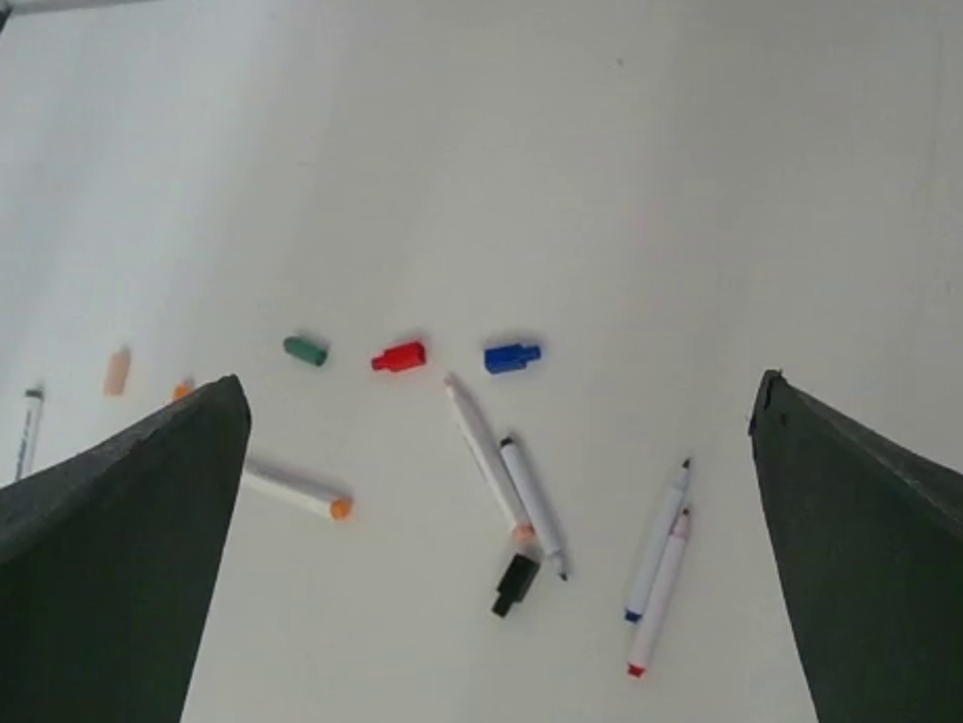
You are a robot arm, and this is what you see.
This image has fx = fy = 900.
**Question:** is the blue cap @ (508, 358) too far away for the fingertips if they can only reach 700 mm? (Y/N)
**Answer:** N

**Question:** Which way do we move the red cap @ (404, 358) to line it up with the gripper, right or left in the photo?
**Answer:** right

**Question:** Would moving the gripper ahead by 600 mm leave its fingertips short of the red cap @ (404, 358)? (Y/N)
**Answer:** N

